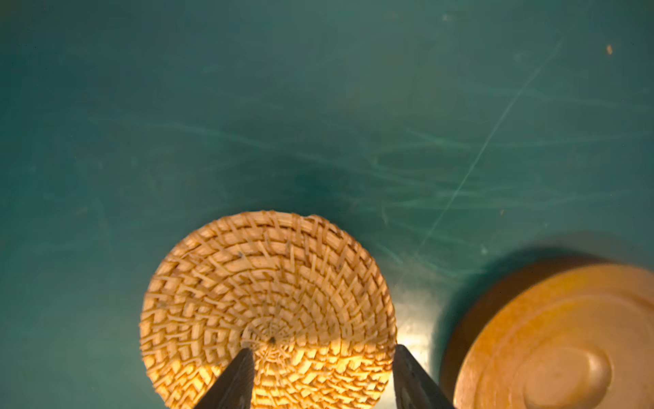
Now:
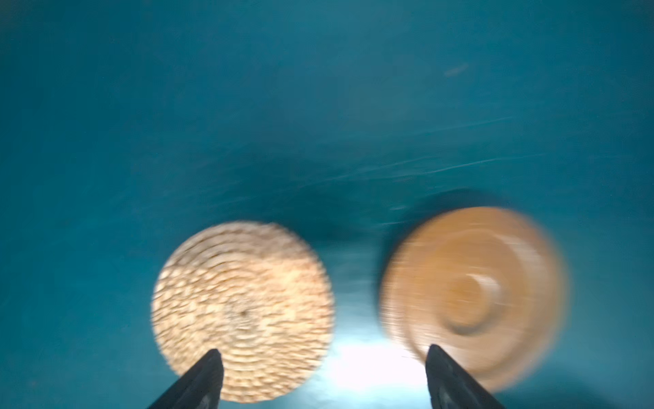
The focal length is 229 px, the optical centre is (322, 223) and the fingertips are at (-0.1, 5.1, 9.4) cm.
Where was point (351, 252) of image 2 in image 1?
[412, 308]
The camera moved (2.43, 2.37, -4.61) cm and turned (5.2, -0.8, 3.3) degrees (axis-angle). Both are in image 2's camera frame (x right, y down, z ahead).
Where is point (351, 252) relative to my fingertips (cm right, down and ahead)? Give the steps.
Same point in image 1: (412, 308)
Lens distortion: small
With the camera's turn undone = (412, 308) rotated by (-5.2, 0.8, -3.3) degrees = (425, 327)
Parallax in y = 327 - 252 = 75 px
Pixels from centre = 327 - 223 = 104 px
Depth = (focal length * move down - pixels from centre * move ahead) / parallax = (229 * 2.37 - 104 * (-4.61)) / 75 = (542.73 - (-479.44)) / 75 = 1022.17 / 75 = 13.6 cm
Right of the camera = (x - centre x) * depth / focal length = (351 - 322) * 13.6 / 229 = 1.7 cm
Down from the camera = (y - centre y) * depth / focal length = (252 - 223) * 13.6 / 229 = 1.7 cm
Offset = (right, down, depth) - fingertips = (1.7, 1.7, 13.6) - (-0.1, 5.1, 9.4) = (1.8, -3.4, 4.2) cm
Would the fingertips close on that exact spot? no
